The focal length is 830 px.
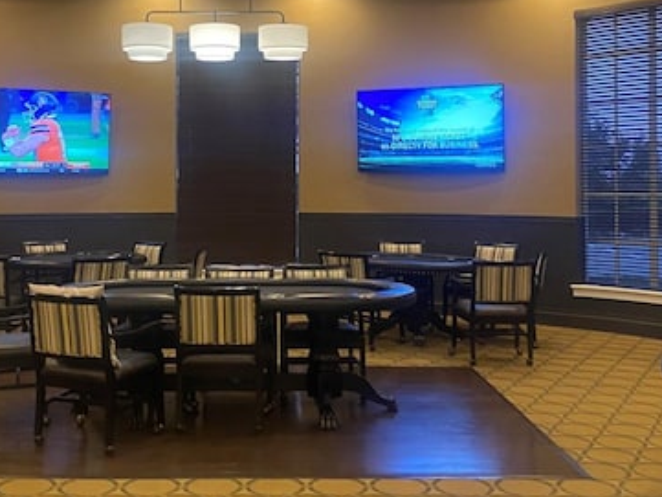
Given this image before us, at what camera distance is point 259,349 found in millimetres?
4881

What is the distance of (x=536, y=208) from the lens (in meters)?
9.15

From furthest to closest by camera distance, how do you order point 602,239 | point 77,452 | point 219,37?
point 602,239 → point 219,37 → point 77,452

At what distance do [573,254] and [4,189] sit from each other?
626 centimetres

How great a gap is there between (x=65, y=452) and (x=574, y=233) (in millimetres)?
6021

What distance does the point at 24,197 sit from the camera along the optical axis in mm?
9317

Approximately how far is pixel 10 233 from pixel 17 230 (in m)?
0.09

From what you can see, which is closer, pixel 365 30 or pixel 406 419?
pixel 406 419

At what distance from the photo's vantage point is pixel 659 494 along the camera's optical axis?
163 inches

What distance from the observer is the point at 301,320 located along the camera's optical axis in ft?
21.8

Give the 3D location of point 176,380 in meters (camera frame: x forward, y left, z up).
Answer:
(5.03, 0.93, -0.79)

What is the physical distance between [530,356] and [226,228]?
430cm

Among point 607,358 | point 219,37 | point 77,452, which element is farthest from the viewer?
point 607,358

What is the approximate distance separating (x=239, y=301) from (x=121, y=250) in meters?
5.44

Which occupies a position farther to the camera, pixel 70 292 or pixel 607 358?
pixel 607 358

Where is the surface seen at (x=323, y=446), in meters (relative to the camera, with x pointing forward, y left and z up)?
(4.79, 0.05, -1.11)

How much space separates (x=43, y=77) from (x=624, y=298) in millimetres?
6747

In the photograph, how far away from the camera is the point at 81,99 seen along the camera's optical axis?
9464 millimetres

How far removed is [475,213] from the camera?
9495mm

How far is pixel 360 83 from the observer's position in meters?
9.82

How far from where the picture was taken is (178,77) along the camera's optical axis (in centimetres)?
987

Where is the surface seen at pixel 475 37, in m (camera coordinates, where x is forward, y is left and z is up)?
(9.40, -1.64, 2.39)

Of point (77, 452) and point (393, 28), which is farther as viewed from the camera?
point (393, 28)
